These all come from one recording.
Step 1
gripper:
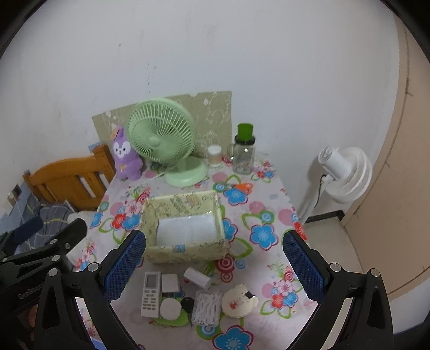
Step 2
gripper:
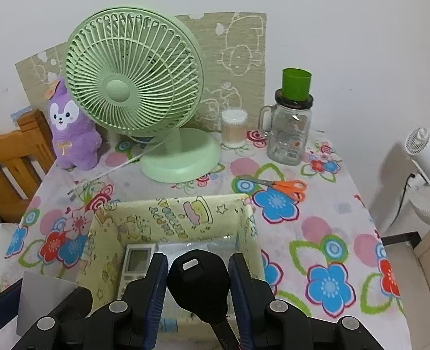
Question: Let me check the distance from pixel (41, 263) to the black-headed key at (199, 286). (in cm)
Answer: 38.5

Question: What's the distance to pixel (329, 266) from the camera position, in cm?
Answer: 31.1

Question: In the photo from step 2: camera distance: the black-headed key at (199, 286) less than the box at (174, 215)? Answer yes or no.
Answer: Yes

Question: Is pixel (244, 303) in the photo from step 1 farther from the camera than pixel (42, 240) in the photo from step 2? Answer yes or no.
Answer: No

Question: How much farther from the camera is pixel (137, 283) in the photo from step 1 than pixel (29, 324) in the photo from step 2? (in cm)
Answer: 24.7

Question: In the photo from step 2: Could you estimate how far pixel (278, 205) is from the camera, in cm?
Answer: 40.4

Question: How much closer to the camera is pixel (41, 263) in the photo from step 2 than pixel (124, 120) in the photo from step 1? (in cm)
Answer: 25.2

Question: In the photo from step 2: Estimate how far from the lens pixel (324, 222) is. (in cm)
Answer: 37.1

